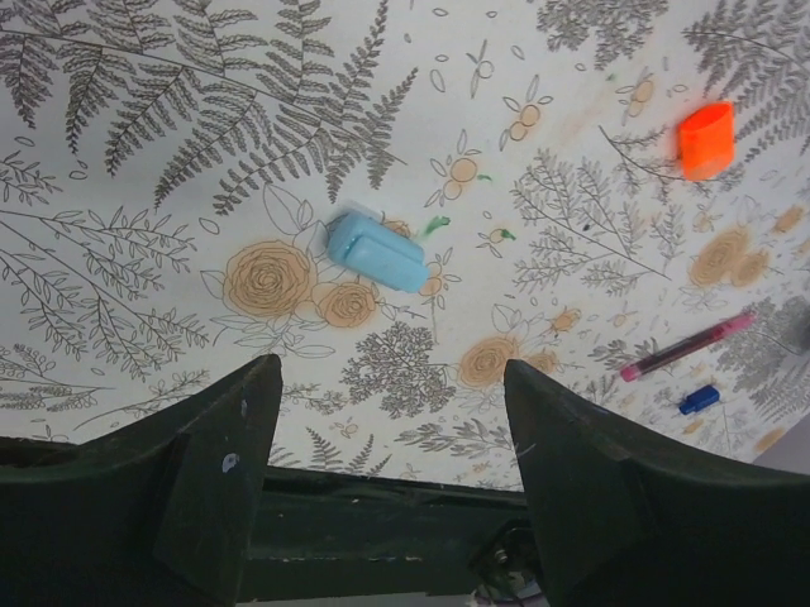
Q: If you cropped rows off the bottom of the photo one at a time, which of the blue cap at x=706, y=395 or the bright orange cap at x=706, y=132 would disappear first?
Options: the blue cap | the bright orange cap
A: the blue cap
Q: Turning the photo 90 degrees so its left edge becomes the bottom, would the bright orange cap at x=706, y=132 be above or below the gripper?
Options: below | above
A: above
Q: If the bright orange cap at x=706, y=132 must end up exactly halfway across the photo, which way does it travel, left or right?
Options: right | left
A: left
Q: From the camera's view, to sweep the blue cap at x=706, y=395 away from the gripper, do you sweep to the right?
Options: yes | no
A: yes
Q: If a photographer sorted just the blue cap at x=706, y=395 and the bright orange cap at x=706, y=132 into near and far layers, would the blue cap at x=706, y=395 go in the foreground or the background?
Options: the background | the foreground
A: the background
